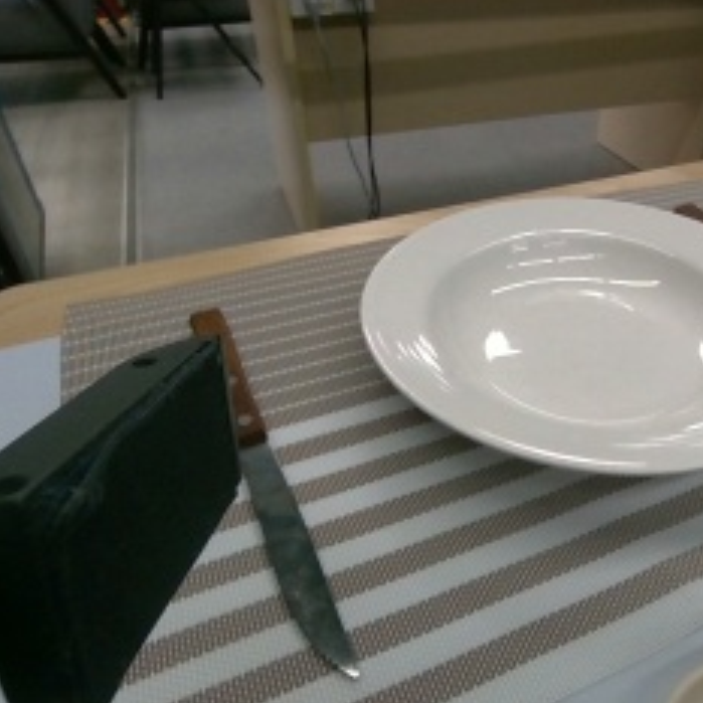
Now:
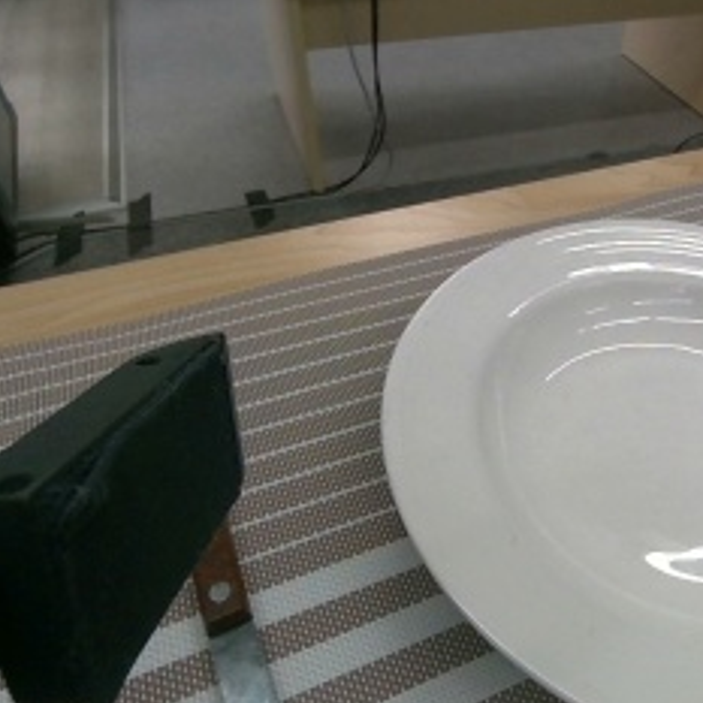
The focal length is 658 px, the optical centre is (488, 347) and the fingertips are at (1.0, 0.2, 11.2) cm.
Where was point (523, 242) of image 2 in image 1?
[459, 218]
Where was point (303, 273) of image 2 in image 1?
[302, 260]
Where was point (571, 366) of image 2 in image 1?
[500, 292]
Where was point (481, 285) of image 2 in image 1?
[429, 242]
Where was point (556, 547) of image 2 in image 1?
[493, 387]
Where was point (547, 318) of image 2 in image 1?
[480, 260]
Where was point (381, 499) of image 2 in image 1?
[368, 377]
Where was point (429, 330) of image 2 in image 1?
[392, 268]
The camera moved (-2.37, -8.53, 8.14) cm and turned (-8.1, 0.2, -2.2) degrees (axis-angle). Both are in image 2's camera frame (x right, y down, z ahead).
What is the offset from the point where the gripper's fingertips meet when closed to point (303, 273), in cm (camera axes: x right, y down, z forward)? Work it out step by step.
Match in image 1: (302, 260)
Lens distortion: small
Corrected for the turn = (302, 260) rotated by (8.1, -0.2, 2.2) degrees = (299, 155)
Parallax in y = 155 − 273 = -118 px
Pixels from centre = 155 − 347 = -192 px
Depth = (focal length × move down − pixels from centre × move ahead) / parallax = (658 × (-8.53) − (-192) × 8.14) / (-118) = (-5612.74 − (-1562.88)) / (-118) = -4049.86 / (-118) = 34.3 cm
Right of the camera = (x − centre x) × depth / focal length = (303 − 488) × 34.3 / 658 = -9.6 cm
Down from the camera = (y − centre y) × depth / focal length = (273 − 347) × 34.3 / 658 = -3.9 cm
Offset = (right, down, depth) − fingertips = (-9.6, -3.9, 34.3) − (1.0, 0.2, 11.2) = (-10.6, -4.1, 23.1) cm
Would closing now pinch that exact spot? no
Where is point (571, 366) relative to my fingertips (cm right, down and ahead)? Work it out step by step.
Match in image 1: (500, 292)
Lens distortion: small
Corrected for the turn = (500, 292) rotated by (8.1, -0.2, 2.2) degrees = (502, 197)
Parallax in y = 197 − 366 = -169 px
Pixels from centre = 197 − 347 = -150 px
Depth = (focal length × move down − pixels from centre × move ahead) / parallax = (658 × (-8.53) − (-150) × 8.14) / (-169) = (-5612.74 − (-1221)) / (-169) = -4391.74 / (-169) = 26.0 cm
Right of the camera = (x − centre x) × depth / focal length = (571 − 488) × 26.0 / 658 = 3.3 cm
Down from the camera = (y − centre y) × depth / focal length = (366 − 347) × 26.0 / 658 = 0.8 cm
Offset = (right, down, depth) − fingertips = (3.3, 0.8, 26.0) − (1.0, 0.2, 11.2) = (2.3, 0.6, 14.8) cm
Would closing now pinch that exact spot? no
